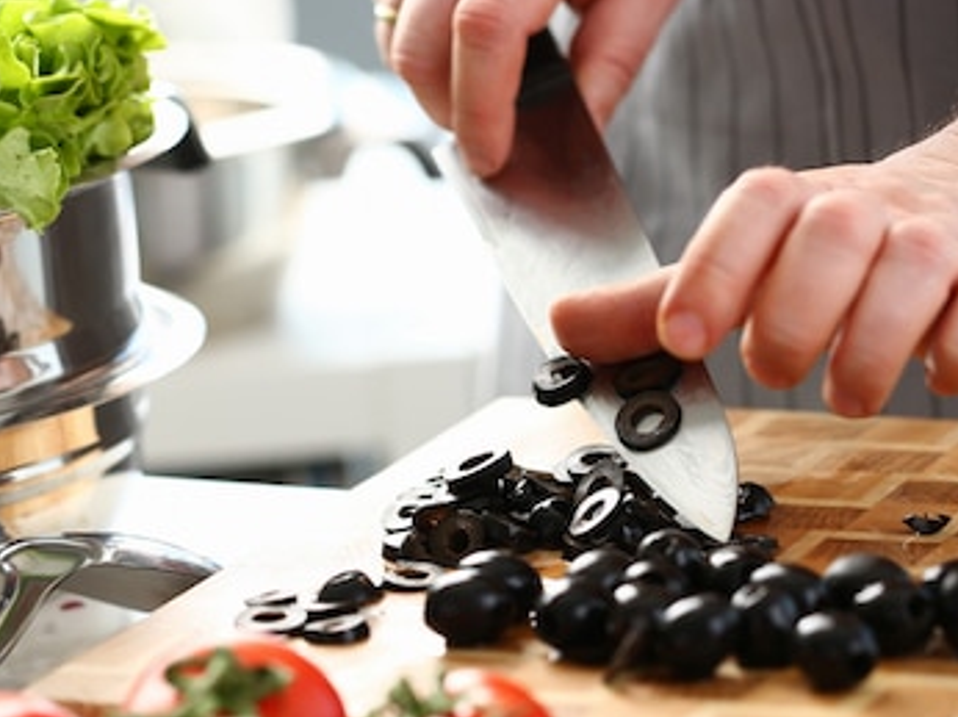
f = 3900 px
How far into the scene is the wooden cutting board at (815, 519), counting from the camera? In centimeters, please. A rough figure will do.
113 cm.

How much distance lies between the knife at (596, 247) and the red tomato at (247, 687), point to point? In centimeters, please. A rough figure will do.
37 cm.

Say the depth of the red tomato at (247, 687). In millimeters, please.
870 mm.

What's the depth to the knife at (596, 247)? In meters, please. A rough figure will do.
1.21 m.

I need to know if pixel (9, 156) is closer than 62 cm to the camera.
No.

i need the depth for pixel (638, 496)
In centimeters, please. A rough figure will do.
111 cm.

